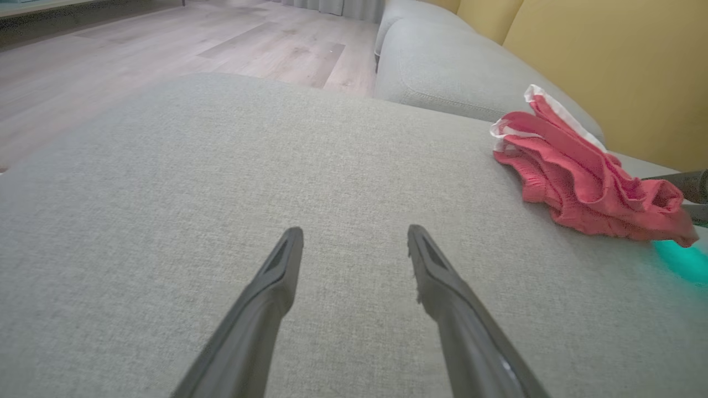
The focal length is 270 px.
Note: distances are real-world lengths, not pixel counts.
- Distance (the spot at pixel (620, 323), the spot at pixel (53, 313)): 36.8 cm
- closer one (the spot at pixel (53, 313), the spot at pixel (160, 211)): the spot at pixel (53, 313)
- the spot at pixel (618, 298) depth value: 20.1 cm
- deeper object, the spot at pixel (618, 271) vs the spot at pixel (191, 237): the spot at pixel (618, 271)
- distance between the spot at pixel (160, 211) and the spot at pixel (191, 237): 3.7 cm
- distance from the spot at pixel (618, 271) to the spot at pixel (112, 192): 41.7 cm
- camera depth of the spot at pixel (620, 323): 18.8 cm
